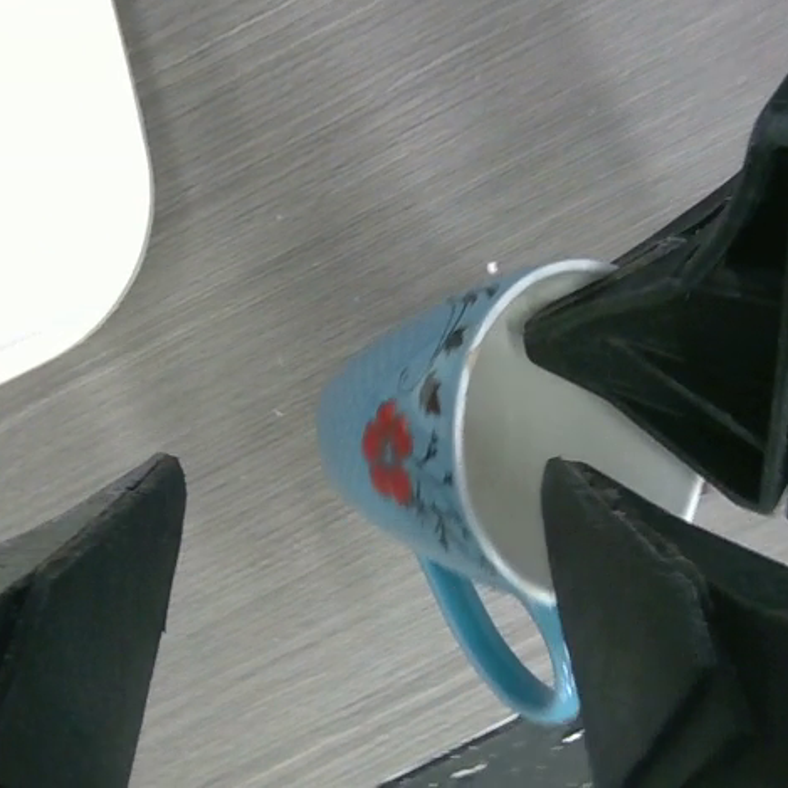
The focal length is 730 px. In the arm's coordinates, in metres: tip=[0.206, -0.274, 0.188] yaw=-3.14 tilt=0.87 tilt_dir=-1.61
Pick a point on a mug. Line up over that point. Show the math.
Mug: pixel (449, 419)
Where the gripper would land: (367, 459)
Offset right in the picture ≈ 0.017 m
Offset up in the picture ≈ 0.012 m
Picture right, in the arm's axes = (cos(yaw), sin(yaw)) = (cos(-3.14), sin(-3.14)) = (-1.000, -0.002)
Picture up, in the arm's axes = (-sin(yaw), cos(yaw)) = (0.002, -1.000)
Move = offset right × picture right + offset up × picture up = 0.017 × (-1.000, -0.002) + 0.012 × (0.002, -1.000) = (-0.017, -0.012) m
New position = tip + move = (0.206, -0.274) + (-0.017, -0.012) = (0.189, -0.286) m
Length of the move = √((-0.017)² + (-0.012)²) = 0.021 m
Lined up to begin with (within 0.02 m)? 0.021 ≥ 0.02, so no
